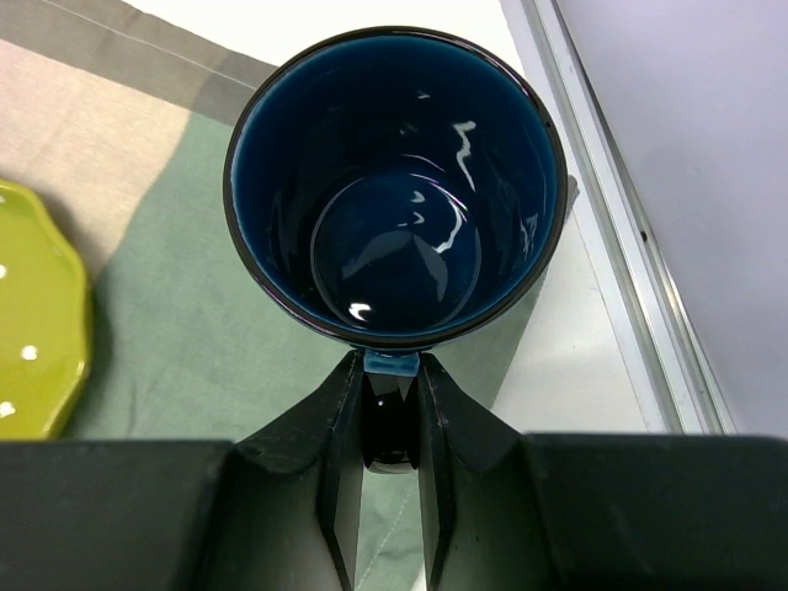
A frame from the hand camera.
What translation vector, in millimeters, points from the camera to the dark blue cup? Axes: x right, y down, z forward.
2, -41, 164
